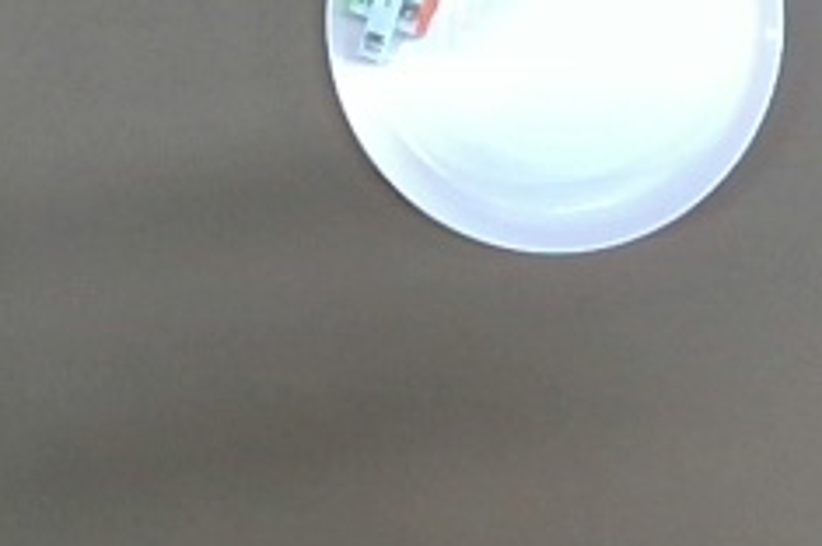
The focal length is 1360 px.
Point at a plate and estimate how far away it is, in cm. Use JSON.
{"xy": [589, 82], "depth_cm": 56.5}
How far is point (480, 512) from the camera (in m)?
0.608
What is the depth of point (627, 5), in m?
0.557
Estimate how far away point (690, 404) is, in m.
0.595
